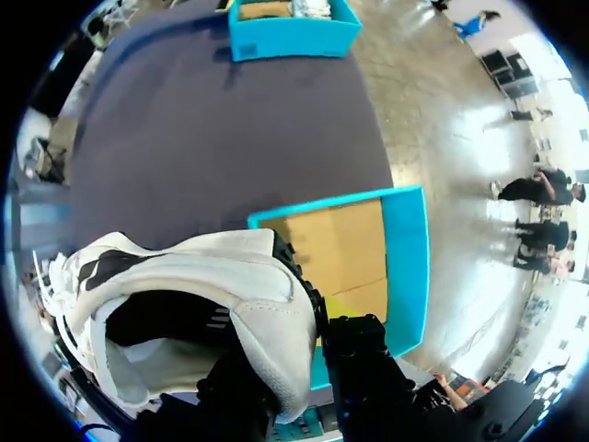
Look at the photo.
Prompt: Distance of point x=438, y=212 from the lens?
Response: 148.2 centimetres

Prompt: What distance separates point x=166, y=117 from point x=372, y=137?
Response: 51.0 centimetres

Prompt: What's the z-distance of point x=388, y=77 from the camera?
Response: 127.4 centimetres

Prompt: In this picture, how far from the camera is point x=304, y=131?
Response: 39.0 centimetres

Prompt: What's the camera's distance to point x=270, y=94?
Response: 36.5 centimetres

